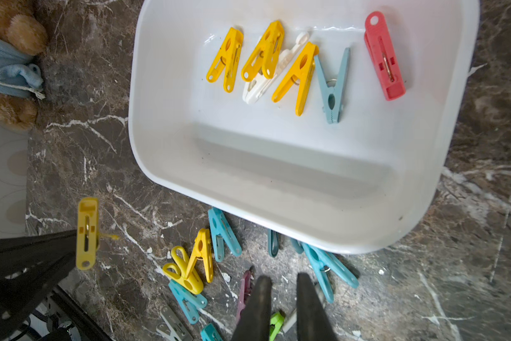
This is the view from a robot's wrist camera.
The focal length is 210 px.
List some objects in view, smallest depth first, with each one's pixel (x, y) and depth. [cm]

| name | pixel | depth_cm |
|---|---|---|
| red clothespin | [378, 40] | 14.5 |
| blue clothespin | [332, 96] | 17.6 |
| blue clothespin | [319, 259] | 18.5 |
| white clothespin | [253, 90] | 19.8 |
| blue clothespin | [273, 245] | 20.6 |
| red clothespin | [245, 290] | 22.3 |
| blue clothespin | [221, 231] | 22.8 |
| blue clothespin | [189, 303] | 26.4 |

